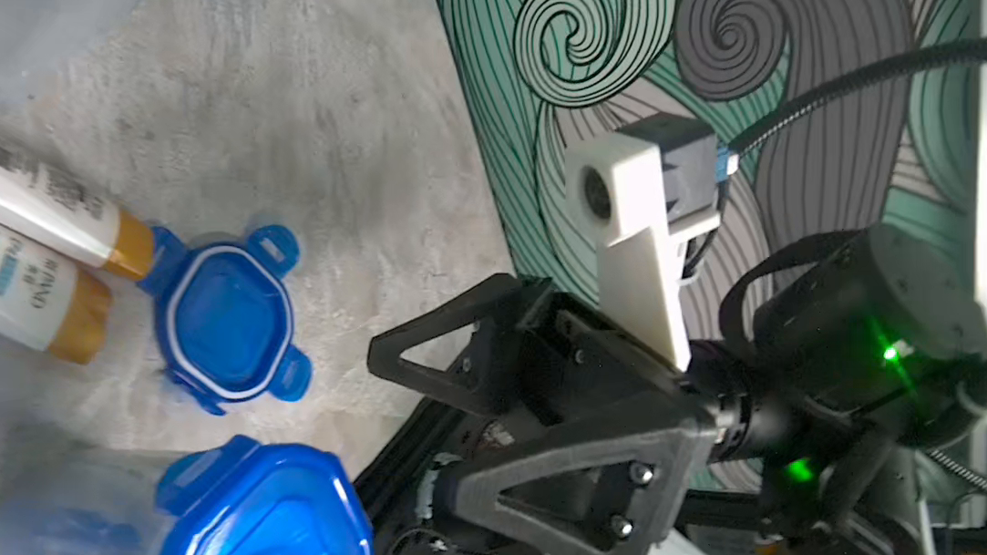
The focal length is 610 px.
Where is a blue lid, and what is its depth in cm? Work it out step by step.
Position in the image: (222, 305)
Opposite edges: (154, 324), (291, 310)
Size in pixels = √((291 - 154)² + (324 - 310)²) = 138 px
Physical size ≈ 8.3 cm
Depth = focal length · physical size / size in pixels = 610 · 8.3 / 138 = 36.7 cm
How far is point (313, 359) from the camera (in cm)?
41.0
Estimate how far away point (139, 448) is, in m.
0.311
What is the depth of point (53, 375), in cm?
28.3
